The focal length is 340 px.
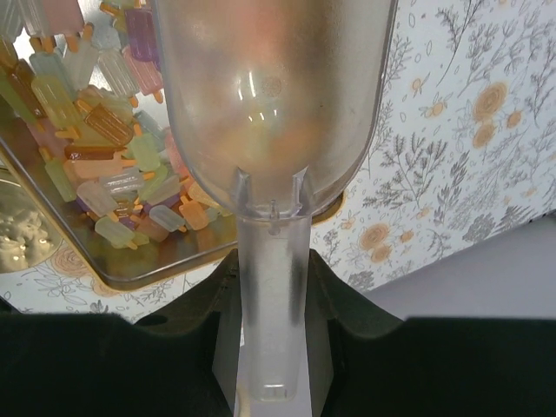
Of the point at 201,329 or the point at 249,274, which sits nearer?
the point at 201,329

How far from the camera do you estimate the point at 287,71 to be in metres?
0.084

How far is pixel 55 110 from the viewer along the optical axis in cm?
18.8

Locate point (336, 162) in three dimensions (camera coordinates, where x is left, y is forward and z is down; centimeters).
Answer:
(-1.7, 9.8, -1.4)

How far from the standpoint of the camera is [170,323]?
70 millimetres

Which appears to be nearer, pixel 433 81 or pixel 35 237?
pixel 35 237

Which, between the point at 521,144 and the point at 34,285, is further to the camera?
the point at 521,144

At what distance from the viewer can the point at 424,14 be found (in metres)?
0.253

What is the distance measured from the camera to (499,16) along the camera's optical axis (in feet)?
0.916

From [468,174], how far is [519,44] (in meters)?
0.140

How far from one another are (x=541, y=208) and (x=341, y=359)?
2.020ft

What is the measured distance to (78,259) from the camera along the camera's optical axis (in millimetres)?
272

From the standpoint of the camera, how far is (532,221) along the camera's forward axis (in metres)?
0.580

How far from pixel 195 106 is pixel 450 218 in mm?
431

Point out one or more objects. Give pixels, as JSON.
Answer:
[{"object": "clear scoop", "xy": [270, 103]}]

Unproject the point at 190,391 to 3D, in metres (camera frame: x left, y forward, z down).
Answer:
(0.016, 0.061, 0.032)

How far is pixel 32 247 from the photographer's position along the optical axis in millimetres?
238

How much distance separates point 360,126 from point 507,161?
407mm
